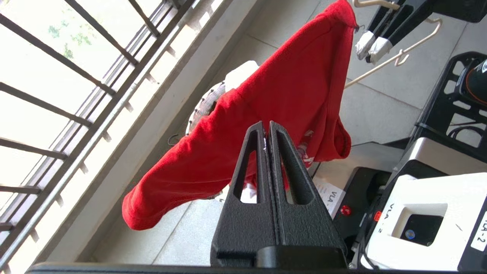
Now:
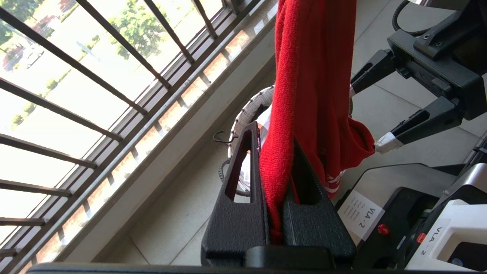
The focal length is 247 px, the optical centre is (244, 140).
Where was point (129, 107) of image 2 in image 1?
[70, 121]
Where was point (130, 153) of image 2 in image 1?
[79, 170]
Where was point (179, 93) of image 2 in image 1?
[126, 99]
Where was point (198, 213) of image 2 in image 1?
[165, 221]
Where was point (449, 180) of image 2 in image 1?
[398, 153]
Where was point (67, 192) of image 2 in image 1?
[7, 225]
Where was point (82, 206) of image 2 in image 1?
[30, 237]
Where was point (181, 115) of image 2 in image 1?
[131, 122]
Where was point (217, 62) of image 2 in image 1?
[163, 61]
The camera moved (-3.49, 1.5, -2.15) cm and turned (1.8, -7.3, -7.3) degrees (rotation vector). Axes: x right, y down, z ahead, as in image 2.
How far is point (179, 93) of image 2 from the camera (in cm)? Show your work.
Same point in image 1: (126, 99)
Lens distortion: small
Without the rotation = (126, 99) rotated by (-1.8, 7.3, 7.3) degrees = (168, 97)
Parallax in x = 168 − 179 = -11 px
Pixels from centre = 168 − 244 = -76 px
Depth = (focal length × move right − pixels from centre × move ahead) / parallax = (247 × (-3.49) − (-76) × (-2.15)) / (-11) = (-862.03 − 163.4) / (-11) = -1025.43 / (-11) = 93.2 cm
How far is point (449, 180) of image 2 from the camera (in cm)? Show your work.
Same point in image 1: (398, 153)
Lens distortion: small
Without the rotation = (398, 153) rotated by (-1.8, 7.3, 7.3) degrees = (443, 186)
Parallax in x = 443 − 449 = -6 px, too small to triangulate
Depth by eye ≈ 66.2 cm
